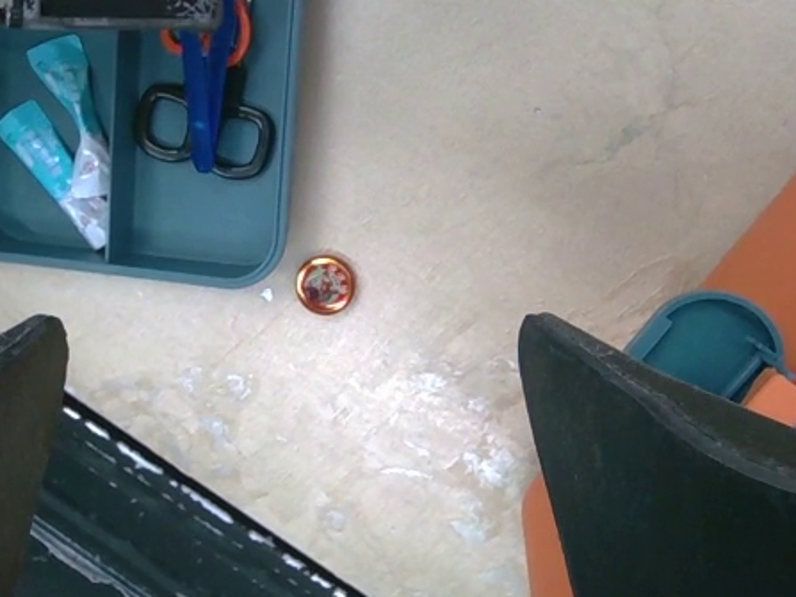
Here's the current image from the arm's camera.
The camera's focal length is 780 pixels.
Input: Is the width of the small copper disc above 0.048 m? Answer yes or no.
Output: No.
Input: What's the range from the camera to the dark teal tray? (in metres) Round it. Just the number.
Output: 0.35
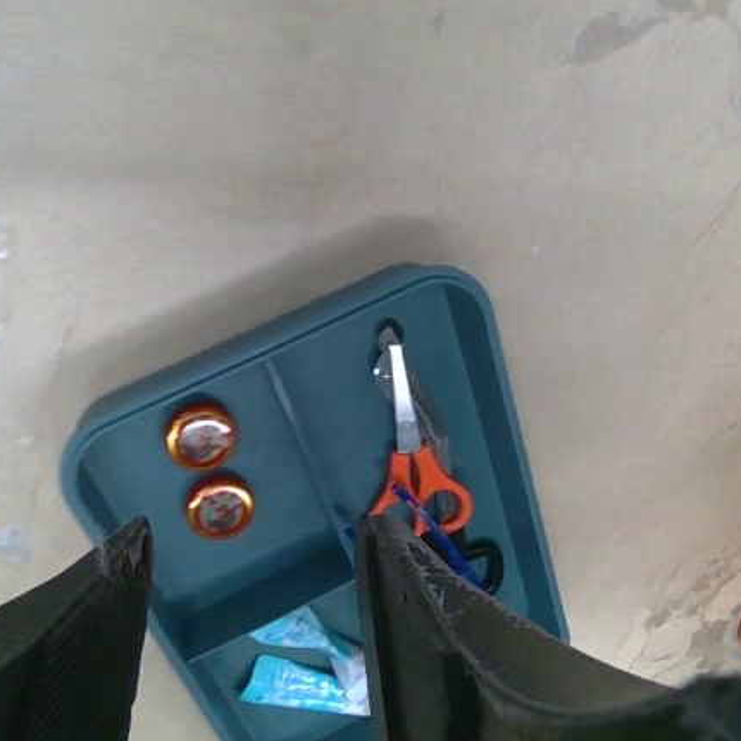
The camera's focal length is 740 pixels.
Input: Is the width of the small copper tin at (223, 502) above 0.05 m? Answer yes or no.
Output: No.
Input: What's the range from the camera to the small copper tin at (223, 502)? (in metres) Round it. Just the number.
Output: 0.28
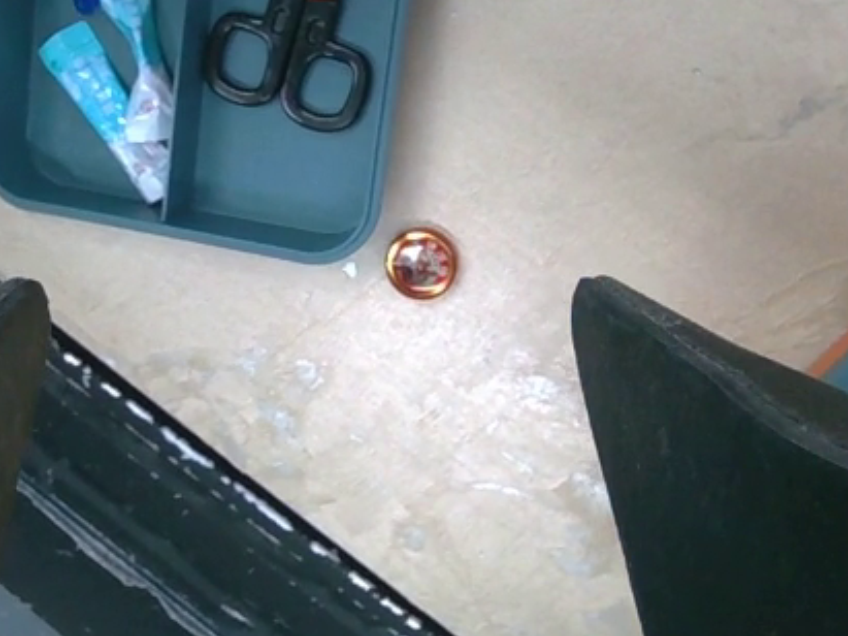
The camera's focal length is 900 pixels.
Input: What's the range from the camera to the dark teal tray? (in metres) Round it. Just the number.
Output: 0.34
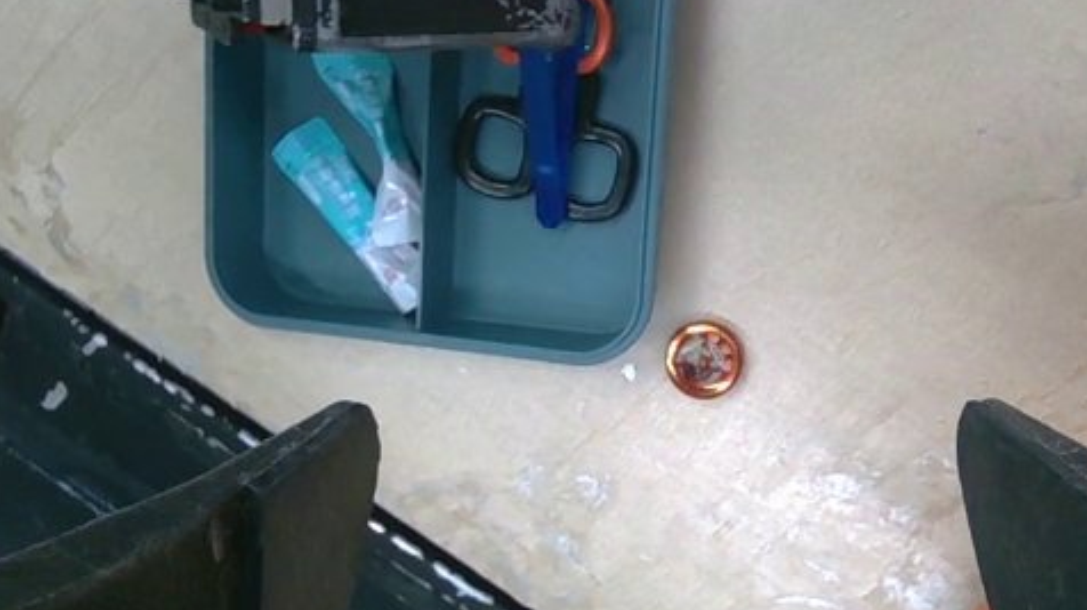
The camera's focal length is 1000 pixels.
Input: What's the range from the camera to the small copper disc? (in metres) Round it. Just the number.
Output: 0.33
